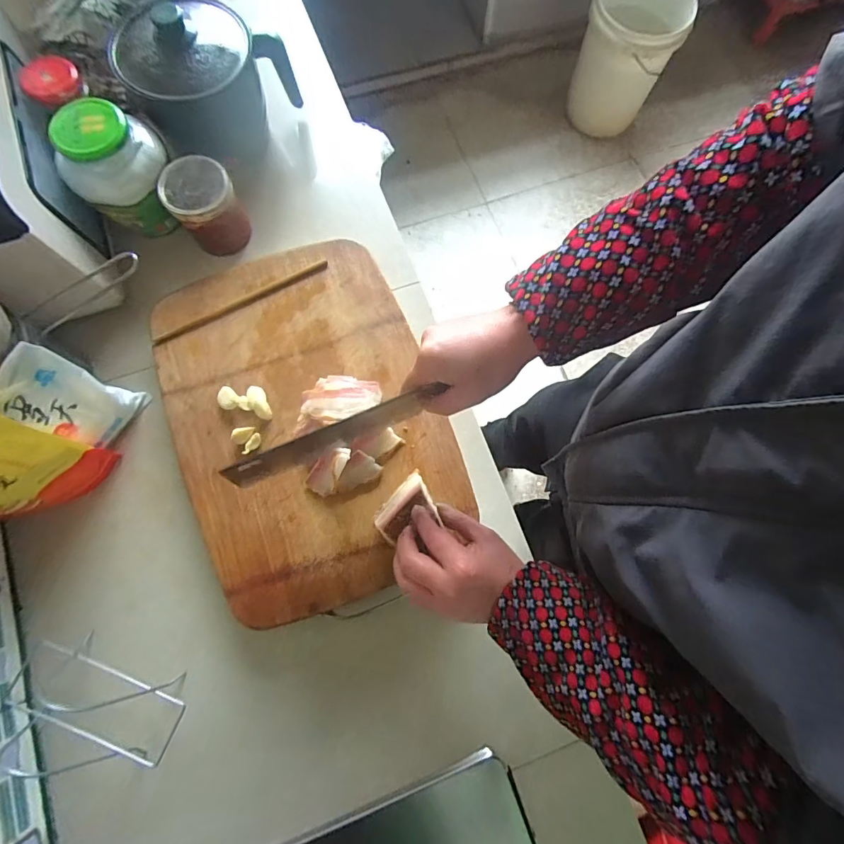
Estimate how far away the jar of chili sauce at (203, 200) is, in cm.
56.6
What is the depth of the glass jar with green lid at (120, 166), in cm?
54.1
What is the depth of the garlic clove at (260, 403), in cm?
51.1
